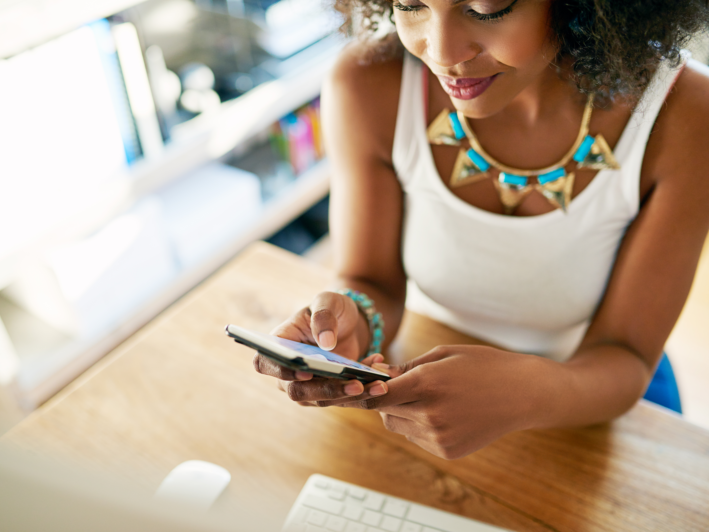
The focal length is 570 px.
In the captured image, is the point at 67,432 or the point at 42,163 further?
the point at 42,163

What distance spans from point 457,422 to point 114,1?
117 centimetres

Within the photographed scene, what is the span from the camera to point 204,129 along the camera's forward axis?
63.9 inches

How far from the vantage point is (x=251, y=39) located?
1841 mm

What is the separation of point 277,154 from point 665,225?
1482 millimetres

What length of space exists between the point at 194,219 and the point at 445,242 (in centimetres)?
101

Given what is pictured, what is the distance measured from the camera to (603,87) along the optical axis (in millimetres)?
697

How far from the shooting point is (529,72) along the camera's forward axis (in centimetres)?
69

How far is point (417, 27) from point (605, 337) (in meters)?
0.49

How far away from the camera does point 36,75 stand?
3.89 ft

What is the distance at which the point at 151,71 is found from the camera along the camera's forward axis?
1.41m

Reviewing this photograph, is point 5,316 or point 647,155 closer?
point 647,155

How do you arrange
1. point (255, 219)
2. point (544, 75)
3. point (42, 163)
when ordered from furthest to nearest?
point (255, 219), point (42, 163), point (544, 75)

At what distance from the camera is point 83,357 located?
1.48 meters

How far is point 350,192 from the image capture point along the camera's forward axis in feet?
2.94

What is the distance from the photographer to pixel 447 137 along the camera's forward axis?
0.85 metres

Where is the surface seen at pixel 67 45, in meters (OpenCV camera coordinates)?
(-0.62, -0.47, 1.22)

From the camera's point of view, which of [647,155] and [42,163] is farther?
[42,163]

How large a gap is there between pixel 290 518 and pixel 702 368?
154 centimetres

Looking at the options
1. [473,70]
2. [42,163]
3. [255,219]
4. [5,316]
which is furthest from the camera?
[255,219]

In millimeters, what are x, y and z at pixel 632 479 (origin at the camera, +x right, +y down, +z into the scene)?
(319, 245, 663)

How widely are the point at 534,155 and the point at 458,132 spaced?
0.11 meters

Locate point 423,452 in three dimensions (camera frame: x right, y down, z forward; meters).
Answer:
(0.08, 0.23, 0.70)
